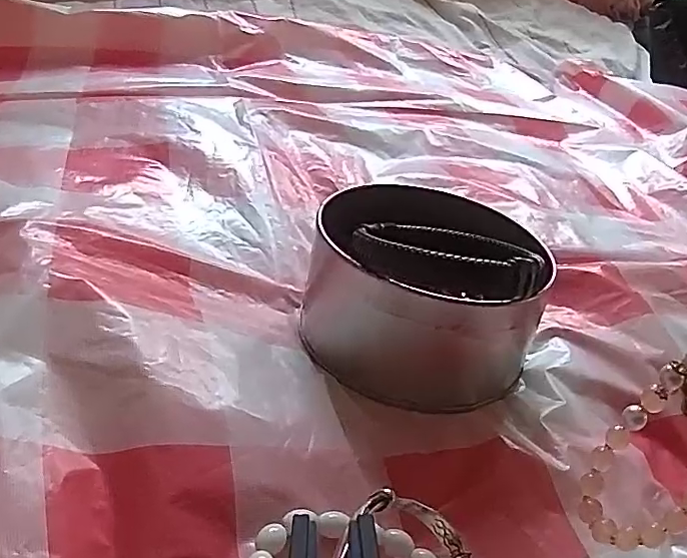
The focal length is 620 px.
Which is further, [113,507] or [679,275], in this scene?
[679,275]

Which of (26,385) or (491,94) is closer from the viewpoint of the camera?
(26,385)

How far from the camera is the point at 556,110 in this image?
574 millimetres

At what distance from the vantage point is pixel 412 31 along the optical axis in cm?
74.9

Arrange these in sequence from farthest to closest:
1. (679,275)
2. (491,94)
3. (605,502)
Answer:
1. (491,94)
2. (679,275)
3. (605,502)

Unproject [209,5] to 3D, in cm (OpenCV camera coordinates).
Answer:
(-15.3, -33.1, 67.5)

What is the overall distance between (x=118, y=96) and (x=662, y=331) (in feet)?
1.180

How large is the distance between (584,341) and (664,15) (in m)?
0.779

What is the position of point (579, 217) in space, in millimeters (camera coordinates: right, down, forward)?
(148, -42, 369)

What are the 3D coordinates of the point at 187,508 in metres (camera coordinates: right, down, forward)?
(-0.042, 0.061, 0.155)

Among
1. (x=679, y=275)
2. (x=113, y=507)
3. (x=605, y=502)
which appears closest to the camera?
(x=113, y=507)

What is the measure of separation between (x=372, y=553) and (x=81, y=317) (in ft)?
0.430

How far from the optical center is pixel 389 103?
0.482m

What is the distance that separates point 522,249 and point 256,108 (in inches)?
8.17

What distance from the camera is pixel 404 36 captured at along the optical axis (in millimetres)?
722

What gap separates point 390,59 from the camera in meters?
0.597

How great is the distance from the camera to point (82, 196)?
0.900 ft

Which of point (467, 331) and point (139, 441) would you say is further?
point (467, 331)

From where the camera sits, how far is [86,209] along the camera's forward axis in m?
0.262

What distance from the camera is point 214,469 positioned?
0.167m

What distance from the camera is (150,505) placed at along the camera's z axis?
15.0cm

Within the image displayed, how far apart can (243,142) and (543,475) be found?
0.247 m

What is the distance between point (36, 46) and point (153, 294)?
366 millimetres
